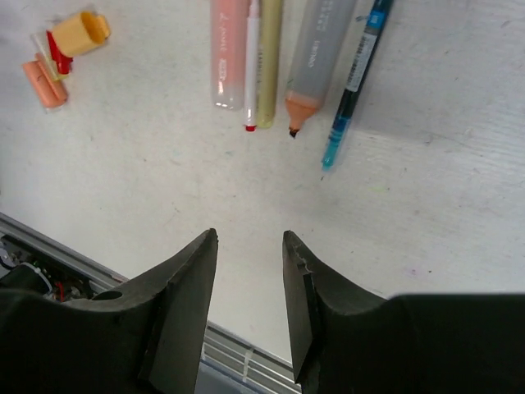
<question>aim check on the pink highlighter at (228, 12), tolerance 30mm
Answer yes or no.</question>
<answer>no</answer>
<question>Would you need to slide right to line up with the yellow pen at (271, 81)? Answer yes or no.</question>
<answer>yes</answer>
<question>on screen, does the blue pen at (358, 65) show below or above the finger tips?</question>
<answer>above</answer>
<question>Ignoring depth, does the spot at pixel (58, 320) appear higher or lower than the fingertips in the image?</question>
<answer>lower</answer>
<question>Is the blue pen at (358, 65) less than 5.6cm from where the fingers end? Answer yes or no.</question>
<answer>no</answer>
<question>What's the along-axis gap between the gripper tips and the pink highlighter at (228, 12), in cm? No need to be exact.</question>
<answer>12cm</answer>
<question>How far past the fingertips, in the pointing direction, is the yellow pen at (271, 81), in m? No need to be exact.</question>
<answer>0.10m</answer>
